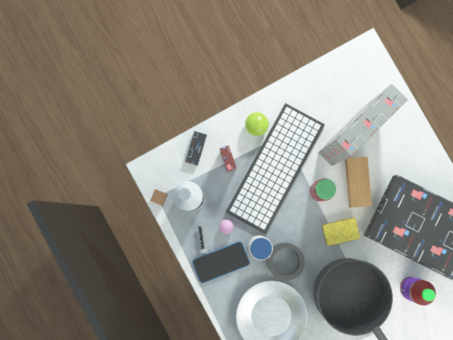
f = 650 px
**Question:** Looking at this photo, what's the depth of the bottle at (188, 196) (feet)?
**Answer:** Depth: 5.1 ft.

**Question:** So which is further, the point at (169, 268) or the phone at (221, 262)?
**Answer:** I think the point at (169, 268).

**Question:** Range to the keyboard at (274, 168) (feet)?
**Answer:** It's roughly 6.1 ft from the lens.

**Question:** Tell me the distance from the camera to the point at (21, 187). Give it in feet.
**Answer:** That's 8.4 ft.

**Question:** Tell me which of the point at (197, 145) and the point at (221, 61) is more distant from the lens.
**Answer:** The farther one is the point at (221, 61).

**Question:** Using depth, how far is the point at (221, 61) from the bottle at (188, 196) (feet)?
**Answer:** Around 3.8 ft, point to point.

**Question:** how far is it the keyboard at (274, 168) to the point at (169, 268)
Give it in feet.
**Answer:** Around 2.9 ft, point to point.

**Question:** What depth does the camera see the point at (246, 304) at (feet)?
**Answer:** Depth: 6.0 ft.

